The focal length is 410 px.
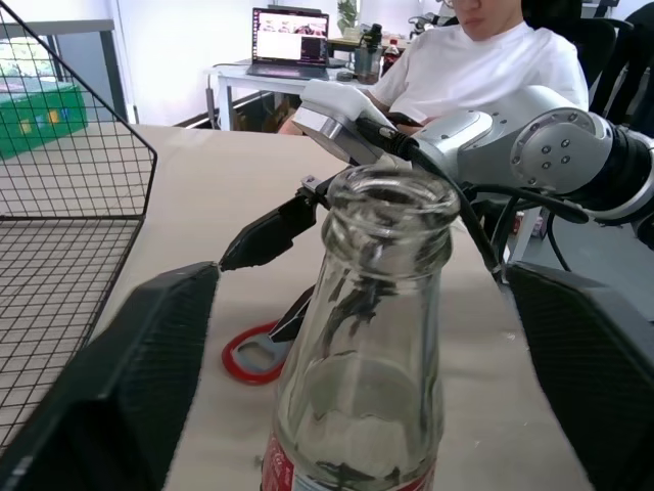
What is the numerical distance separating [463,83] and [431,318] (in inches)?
39.06

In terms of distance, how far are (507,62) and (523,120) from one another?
791 millimetres

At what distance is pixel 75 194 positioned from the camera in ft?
1.47

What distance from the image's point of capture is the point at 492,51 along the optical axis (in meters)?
0.93

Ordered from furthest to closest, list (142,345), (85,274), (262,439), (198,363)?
(85,274) → (262,439) → (198,363) → (142,345)

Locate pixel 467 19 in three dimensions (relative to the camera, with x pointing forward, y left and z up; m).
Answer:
(0.925, -0.322, 0.521)

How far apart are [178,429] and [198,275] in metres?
0.03

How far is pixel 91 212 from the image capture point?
0.42 m

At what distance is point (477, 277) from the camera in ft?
1.20

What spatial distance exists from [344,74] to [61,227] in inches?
53.83

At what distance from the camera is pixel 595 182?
0.26 m

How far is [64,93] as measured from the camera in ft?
1.96

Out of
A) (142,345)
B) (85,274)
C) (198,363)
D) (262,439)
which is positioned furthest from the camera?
(85,274)

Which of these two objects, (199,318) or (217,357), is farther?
(217,357)

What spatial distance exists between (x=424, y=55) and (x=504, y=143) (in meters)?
0.89

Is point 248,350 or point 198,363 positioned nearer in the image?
point 198,363

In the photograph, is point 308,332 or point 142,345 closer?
point 142,345

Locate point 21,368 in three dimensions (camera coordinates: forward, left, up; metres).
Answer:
(0.241, 0.184, -0.074)

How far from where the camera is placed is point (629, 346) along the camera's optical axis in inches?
2.45

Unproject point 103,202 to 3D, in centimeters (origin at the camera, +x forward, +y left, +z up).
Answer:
(44.3, 24.6, 4.9)

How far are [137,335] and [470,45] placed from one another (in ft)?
3.53

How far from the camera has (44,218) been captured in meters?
0.40

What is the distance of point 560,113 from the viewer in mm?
244
